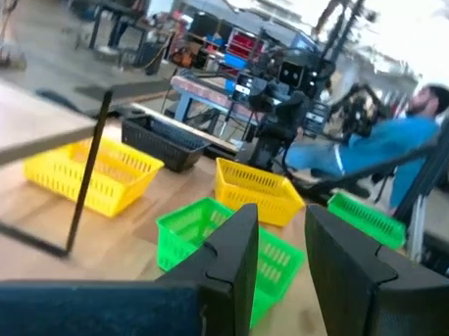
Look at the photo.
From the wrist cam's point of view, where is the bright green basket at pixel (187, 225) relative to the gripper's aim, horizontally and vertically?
Left 3.9 inches, then down 6.1 inches
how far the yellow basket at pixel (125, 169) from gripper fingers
17.2 inches
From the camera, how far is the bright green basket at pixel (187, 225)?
15.8 inches
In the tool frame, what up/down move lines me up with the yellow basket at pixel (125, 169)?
Down 4.7 inches
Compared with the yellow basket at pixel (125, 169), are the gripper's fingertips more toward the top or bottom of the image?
Bottom
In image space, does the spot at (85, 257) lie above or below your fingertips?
Below
